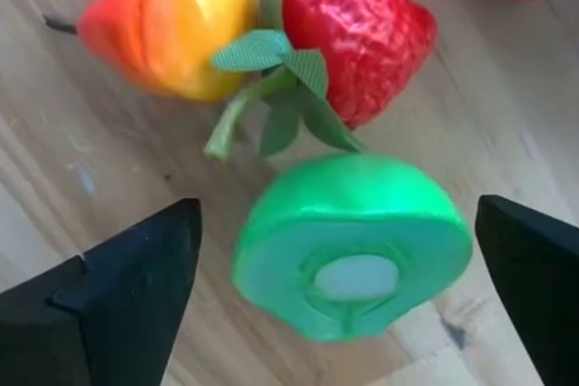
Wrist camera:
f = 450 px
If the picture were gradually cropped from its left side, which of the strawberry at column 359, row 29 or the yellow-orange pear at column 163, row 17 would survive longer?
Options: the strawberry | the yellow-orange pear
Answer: the strawberry
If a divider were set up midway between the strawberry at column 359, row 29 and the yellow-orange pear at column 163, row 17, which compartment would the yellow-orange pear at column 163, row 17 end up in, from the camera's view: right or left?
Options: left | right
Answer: left
